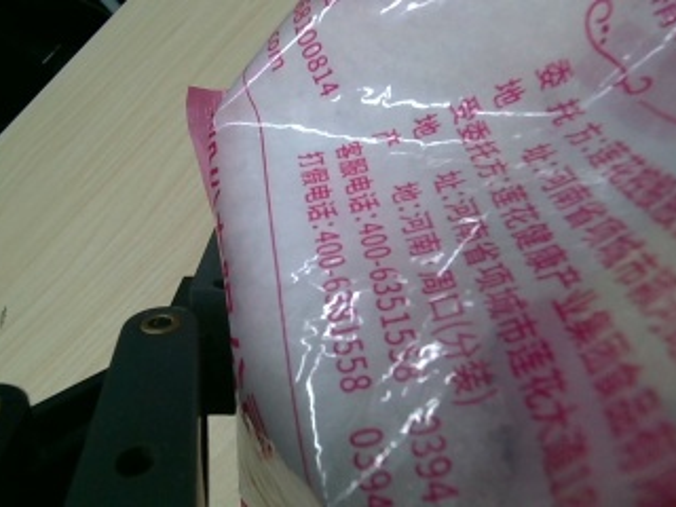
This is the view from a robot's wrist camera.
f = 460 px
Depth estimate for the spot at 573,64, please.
~4 inches

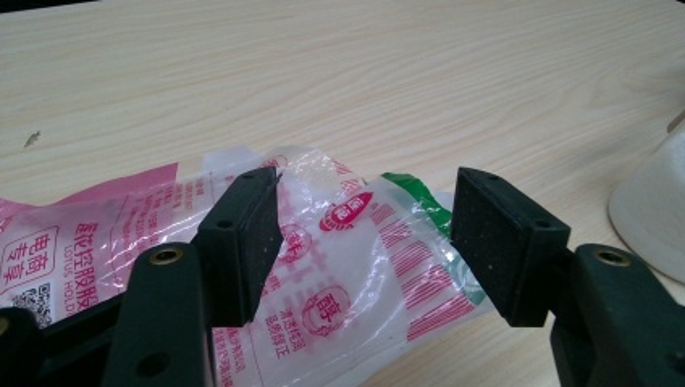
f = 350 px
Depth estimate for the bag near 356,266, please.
~5 inches

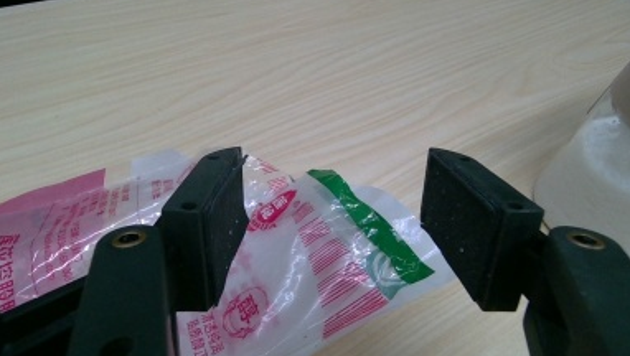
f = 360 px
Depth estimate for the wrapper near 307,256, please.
~5 inches

